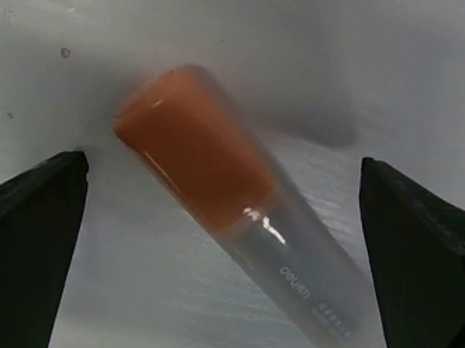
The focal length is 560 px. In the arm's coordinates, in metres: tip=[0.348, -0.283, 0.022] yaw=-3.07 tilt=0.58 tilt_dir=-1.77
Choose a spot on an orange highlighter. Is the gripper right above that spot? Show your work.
Orange highlighter: at (179, 126)
Spot straight below the gripper: (218, 168)
Offset right in the picture ≈ -0.010 m
Offset up in the picture ≈ 0.016 m
Picture right, in the arm's axes = (cos(yaw), sin(yaw)) = (cos(-3.07), sin(-3.07)) = (-0.997, -0.072)
Picture up, in the arm's axes = (-sin(yaw), cos(yaw)) = (0.072, -0.997)
Move = offset right × picture right + offset up × picture up = -0.010 × (-0.997, -0.072) + 0.016 × (0.072, -0.997) = (0.011, -0.015) m
New position = tip + move = (0.348, -0.283) + (0.011, -0.015) = (0.359, -0.298) m
Distance to move = √(0.011² + (-0.015)²) = 0.019 m
Lined up (within 0.02 m)? 0.019 < 0.02, so yes
